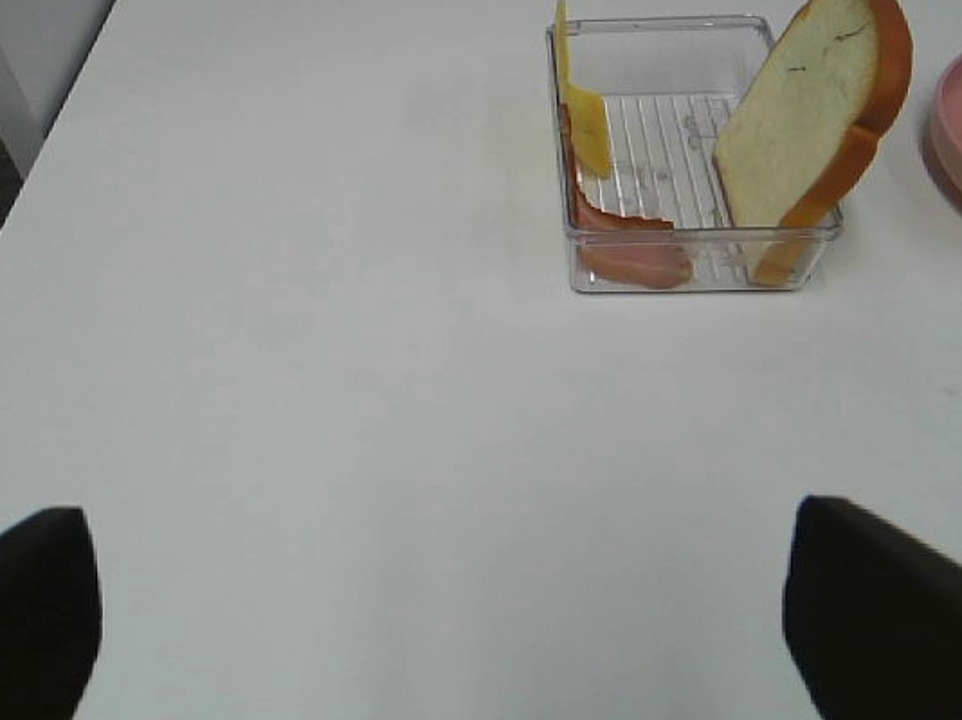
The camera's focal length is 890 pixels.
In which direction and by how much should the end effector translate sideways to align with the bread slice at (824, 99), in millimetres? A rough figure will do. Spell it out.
right: one hundred eighty-five millimetres
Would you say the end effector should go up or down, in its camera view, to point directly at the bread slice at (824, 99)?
up
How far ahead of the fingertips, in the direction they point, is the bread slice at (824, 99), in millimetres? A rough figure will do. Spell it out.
three hundred twenty-nine millimetres
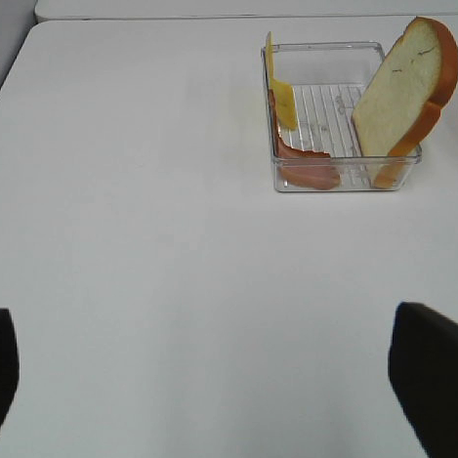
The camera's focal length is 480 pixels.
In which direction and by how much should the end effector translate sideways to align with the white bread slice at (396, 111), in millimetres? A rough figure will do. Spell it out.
right: one hundred eighty-one millimetres
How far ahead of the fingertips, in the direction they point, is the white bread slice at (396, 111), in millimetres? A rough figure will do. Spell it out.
three hundred forty millimetres
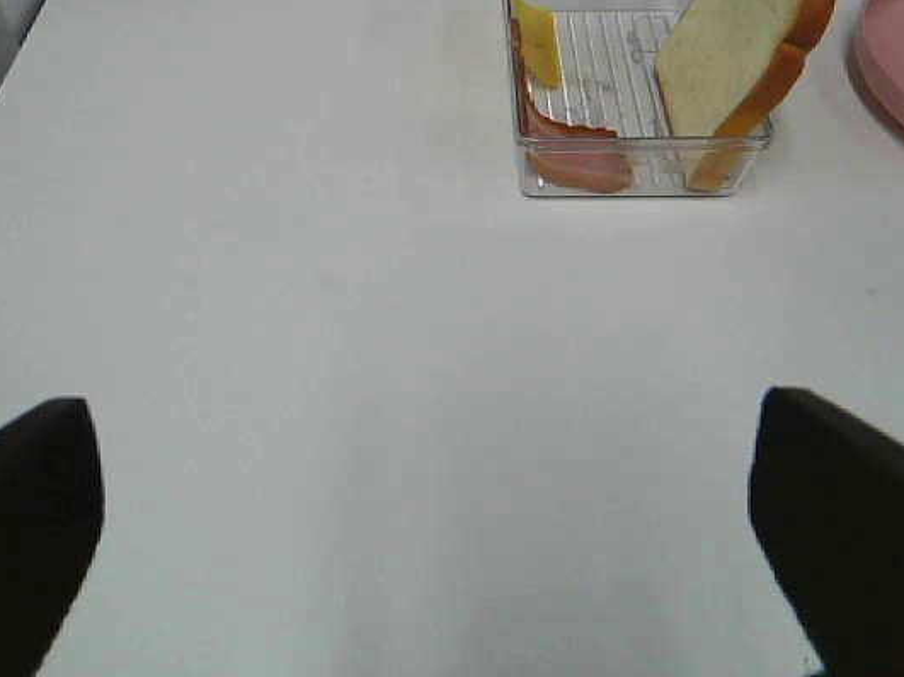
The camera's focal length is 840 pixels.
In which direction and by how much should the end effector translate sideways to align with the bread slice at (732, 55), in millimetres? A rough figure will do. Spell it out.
right: one hundred sixty-seven millimetres
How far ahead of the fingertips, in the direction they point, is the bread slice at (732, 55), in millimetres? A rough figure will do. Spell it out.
three hundred forty-five millimetres
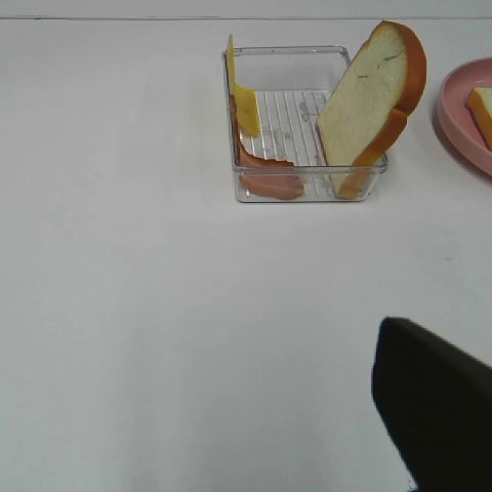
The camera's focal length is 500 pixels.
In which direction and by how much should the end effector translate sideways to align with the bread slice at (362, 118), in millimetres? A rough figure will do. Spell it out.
right: one hundred sixty-seven millimetres
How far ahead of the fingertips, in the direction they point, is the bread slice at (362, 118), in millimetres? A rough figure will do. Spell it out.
three hundred forty-six millimetres
